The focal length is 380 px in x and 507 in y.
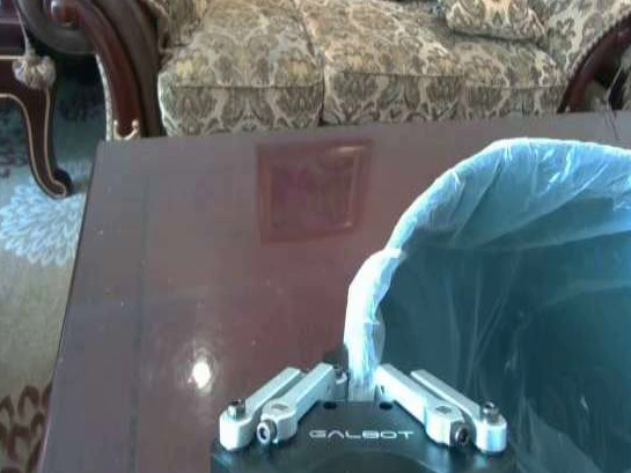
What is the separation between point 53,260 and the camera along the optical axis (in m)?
1.26

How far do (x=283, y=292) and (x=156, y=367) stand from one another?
20.2 cm

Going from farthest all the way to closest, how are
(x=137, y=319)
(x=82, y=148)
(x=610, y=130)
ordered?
1. (x=82, y=148)
2. (x=610, y=130)
3. (x=137, y=319)

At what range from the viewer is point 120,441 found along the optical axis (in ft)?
1.49

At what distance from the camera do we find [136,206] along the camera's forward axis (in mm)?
709

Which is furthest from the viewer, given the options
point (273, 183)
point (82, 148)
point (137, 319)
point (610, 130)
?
point (82, 148)

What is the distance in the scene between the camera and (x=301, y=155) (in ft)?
2.82

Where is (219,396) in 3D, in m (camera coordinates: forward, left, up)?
(0.499, 0.126, -0.157)

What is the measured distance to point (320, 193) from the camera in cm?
78.5

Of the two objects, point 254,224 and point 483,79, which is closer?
point 254,224

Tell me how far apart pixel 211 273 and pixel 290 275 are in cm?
12.9

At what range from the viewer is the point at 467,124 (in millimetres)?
1032

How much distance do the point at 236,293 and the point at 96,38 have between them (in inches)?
32.46

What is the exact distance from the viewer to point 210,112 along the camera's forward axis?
121.0 centimetres

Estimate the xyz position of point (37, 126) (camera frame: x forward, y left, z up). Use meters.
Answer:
(1.272, 0.919, 0.273)

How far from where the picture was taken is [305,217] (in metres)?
0.73

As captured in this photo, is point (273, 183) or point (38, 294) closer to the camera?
point (273, 183)

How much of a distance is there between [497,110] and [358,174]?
92.1cm

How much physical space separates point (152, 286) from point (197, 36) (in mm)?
850

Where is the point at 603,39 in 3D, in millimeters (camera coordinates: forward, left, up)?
(1473, -1175, 602)

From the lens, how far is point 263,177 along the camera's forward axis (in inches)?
31.47

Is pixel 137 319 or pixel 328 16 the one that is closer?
pixel 137 319

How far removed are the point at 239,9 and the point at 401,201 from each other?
38.00 inches
